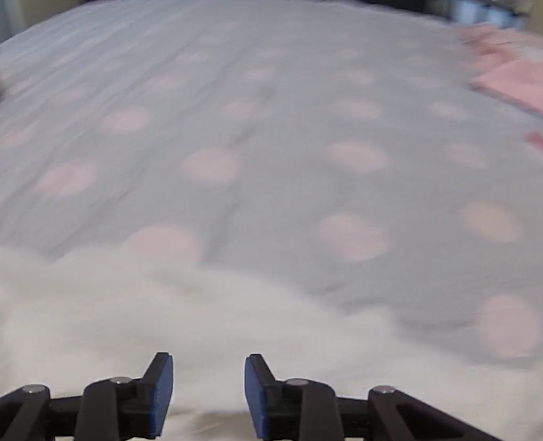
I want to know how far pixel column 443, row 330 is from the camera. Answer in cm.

~29.5 cm

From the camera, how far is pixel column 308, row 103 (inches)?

~23.0 in

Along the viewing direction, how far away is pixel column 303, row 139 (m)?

~0.500 m

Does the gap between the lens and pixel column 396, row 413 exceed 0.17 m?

No

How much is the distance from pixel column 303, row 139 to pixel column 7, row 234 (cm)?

~35.8 cm

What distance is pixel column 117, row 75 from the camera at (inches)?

~26.7 in

